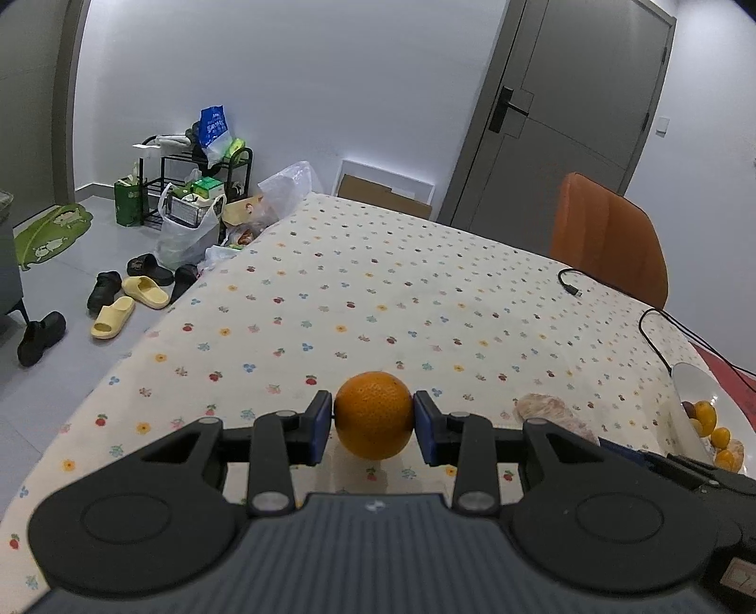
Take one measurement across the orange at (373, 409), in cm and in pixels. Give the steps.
Actual span ≈ 3.7 cm
Opposite edges: (373, 371), (373, 459)
Apparent span = 459 - 371 = 88 px
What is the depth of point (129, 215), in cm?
161.5
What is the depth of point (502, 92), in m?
1.32
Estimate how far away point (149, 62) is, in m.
1.33
